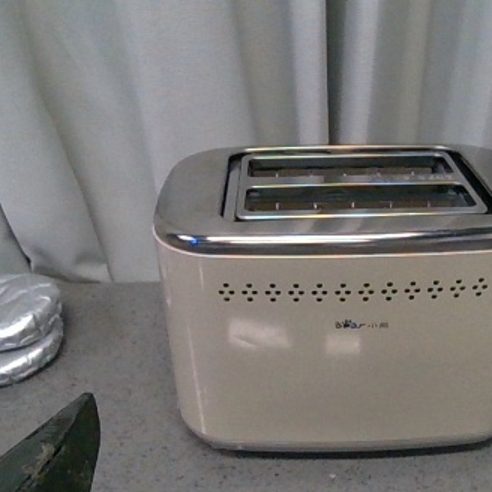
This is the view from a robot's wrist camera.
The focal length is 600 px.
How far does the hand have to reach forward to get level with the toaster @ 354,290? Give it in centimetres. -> ~21.8 cm
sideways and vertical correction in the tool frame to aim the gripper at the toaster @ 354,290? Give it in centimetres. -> 3.2 cm right, then 11.0 cm down
